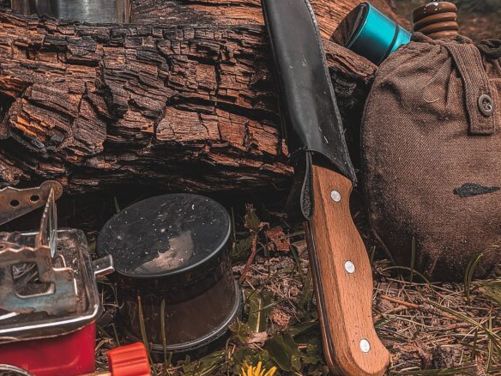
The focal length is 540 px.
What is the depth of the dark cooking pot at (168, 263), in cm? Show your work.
Opposite edges: (171, 193), (171, 353)
Actual span ≈ 8.5 cm
Apparent span = 353 - 193 = 160 px
Depth = focal length × actual span / apparent span = 540 × 8.5 / 160 = 28.7 cm
